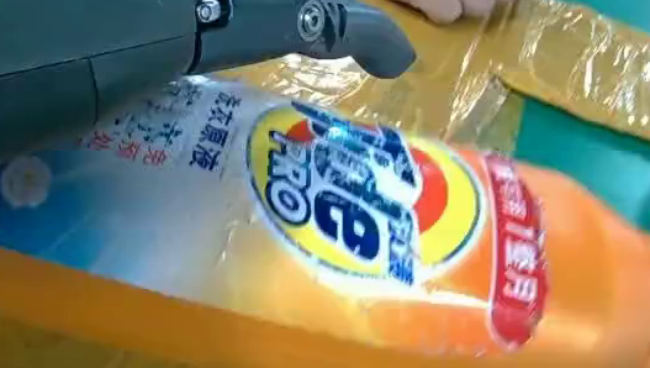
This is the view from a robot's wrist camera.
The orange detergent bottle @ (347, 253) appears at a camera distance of 124 mm.
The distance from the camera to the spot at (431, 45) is 322 mm.
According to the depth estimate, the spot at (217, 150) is 123 mm from the camera.
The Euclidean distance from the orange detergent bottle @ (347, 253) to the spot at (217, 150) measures 39 mm.
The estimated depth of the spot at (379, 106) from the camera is 272 mm.
